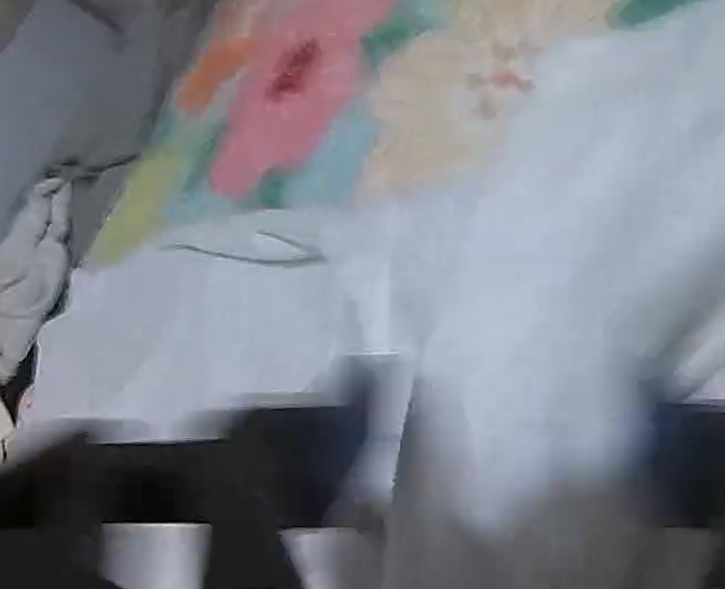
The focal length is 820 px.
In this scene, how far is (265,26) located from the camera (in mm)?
557

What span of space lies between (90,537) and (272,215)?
311 millimetres

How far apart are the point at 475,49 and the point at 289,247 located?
114 mm

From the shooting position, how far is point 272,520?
7.7 centimetres

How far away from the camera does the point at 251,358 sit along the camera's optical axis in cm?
33.9

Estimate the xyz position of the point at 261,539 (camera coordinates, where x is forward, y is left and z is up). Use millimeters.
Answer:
(72, 9, -22)

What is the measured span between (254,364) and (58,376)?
11.00 inches

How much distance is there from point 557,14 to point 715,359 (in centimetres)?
18.4

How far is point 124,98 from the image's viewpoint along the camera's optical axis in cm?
73.0

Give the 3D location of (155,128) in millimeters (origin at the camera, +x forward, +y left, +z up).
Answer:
(703, 183, 140)

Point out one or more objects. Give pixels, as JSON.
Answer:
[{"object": "garment", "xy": [682, 172]}]

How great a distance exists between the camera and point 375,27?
1.362 ft

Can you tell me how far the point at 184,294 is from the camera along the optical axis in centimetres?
43.5

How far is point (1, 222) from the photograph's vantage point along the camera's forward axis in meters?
1.355

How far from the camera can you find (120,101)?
0.731 metres
